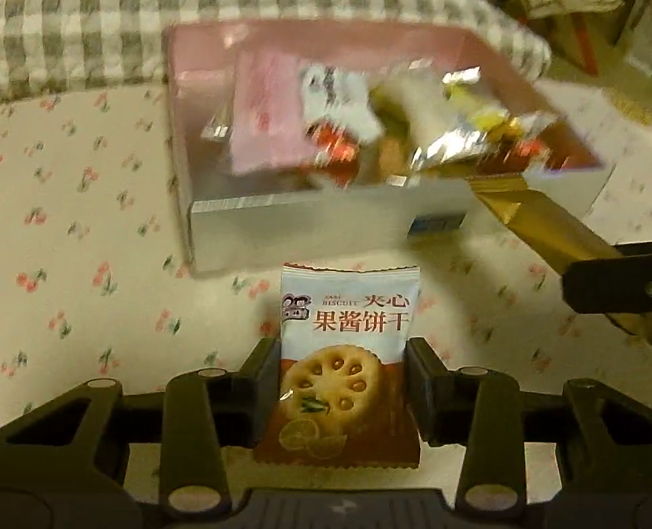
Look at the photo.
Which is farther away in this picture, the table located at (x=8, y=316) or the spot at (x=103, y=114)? The spot at (x=103, y=114).
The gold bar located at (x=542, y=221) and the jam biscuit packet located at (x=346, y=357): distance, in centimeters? 9.0 centimeters.
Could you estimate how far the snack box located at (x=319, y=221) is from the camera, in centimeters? 23.3 centimeters.
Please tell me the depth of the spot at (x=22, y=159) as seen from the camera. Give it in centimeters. 27.8 centimeters.
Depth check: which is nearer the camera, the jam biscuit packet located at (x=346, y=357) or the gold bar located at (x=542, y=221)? The jam biscuit packet.
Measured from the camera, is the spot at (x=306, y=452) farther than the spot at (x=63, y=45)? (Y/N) N.
